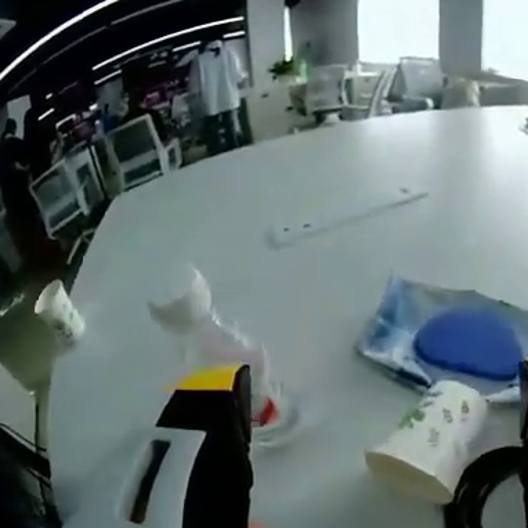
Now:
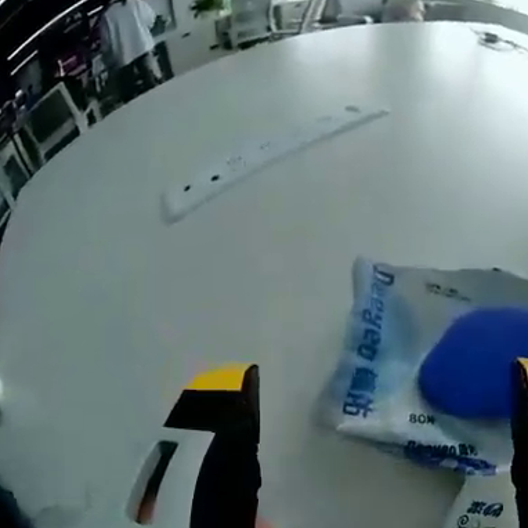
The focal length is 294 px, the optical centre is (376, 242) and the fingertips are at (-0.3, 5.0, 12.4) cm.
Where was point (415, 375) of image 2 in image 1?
[412, 338]
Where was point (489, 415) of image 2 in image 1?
[453, 369]
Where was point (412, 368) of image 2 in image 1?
[411, 334]
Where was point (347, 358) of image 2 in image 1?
[376, 319]
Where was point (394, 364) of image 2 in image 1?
[401, 330]
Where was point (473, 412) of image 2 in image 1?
[442, 364]
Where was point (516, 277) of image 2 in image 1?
[486, 296]
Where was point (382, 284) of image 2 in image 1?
[402, 288]
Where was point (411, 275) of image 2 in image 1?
[419, 287]
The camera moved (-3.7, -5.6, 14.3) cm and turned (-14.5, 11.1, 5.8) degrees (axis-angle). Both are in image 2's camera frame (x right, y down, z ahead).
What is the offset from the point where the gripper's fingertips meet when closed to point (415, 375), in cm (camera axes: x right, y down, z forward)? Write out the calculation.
In image 1: (412, 338)
Lens distortion: large, but it mostly cancels out here
Corrected for the turn = (412, 338) rotated by (14.5, -11.1, -5.8) degrees = (360, 259)
Parallax in y = 259 - 375 = -116 px
Pixels from centre = 259 - 242 = 17 px
Depth = (focal length * move down - pixels from centre * move ahead) / parallax = (294 * (-5.6) - 17 * 14.3) / (-116) = (-1646.4 - 243.1) / (-116) = -1889.5 / (-116) = 16.3 cm
Right of the camera ~ 2.3 cm
Down from the camera ~ 8.0 cm
From the fingertips = (right, down, depth) - fingertips = (2.3, 8.0, 16.3) - (-0.3, 5.0, 12.4) = (2.6, 3.0, 3.9) cm
Is that point where the fingertips would close? no
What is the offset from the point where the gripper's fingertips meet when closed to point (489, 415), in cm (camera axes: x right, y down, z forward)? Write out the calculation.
In image 1: (453, 369)
Lens distortion: too large to triangulate
Estimated depth ~ 13.8 cm
Right of the camera ~ 6.5 cm
Down from the camera ~ 9.9 cm
From the fingertips = (right, down, depth) - fingertips = (6.5, 9.9, 13.8) - (-0.3, 5.0, 12.4) = (6.8, 4.9, 1.4) cm
Is that point where the fingertips would close? no
